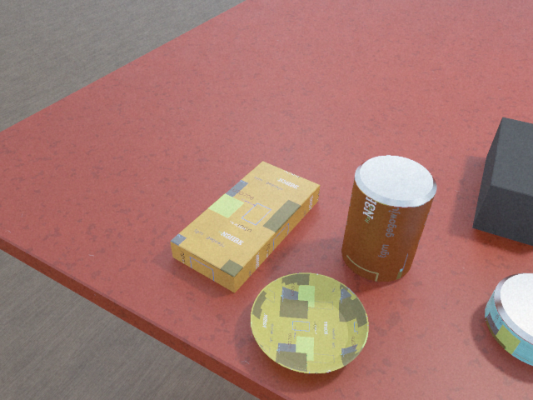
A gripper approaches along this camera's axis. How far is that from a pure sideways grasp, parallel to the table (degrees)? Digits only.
41
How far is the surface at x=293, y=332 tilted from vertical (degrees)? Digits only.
90
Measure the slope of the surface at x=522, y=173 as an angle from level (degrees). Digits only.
0
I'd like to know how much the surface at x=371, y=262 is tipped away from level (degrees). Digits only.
90
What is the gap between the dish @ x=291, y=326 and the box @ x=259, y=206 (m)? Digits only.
0.03
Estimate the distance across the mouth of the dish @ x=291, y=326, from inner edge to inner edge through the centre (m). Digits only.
0.10
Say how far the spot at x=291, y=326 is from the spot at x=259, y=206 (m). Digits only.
0.14
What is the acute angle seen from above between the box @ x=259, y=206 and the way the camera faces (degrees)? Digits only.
33
